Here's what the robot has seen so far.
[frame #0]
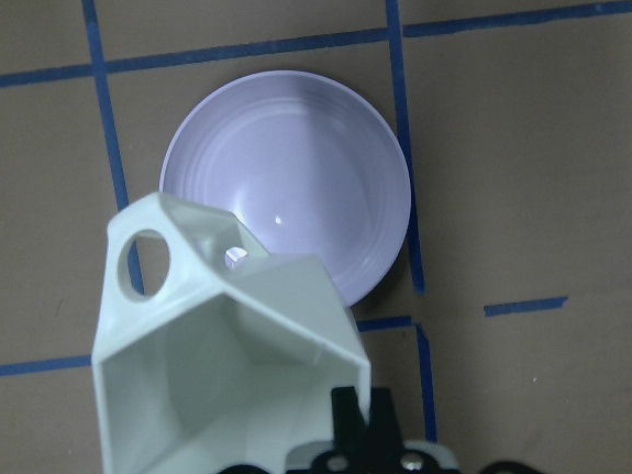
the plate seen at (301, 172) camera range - 41.9 cm.
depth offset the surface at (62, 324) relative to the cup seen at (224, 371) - 22.4 cm.
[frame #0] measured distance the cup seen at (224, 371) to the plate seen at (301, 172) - 22.8 cm.
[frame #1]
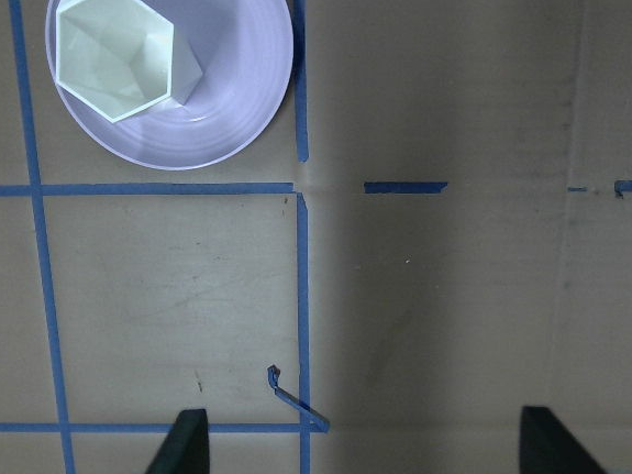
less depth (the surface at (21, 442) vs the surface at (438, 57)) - The surface at (438, 57).
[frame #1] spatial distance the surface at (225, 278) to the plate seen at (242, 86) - 17.4 cm.
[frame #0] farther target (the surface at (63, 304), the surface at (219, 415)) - The surface at (63, 304).
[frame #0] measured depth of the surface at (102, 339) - 16.1 cm.
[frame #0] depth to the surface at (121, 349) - 16.3 cm.
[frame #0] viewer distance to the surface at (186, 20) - 40.1 cm.
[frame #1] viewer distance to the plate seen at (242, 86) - 43.2 cm.
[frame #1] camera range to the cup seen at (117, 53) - 40.7 cm.
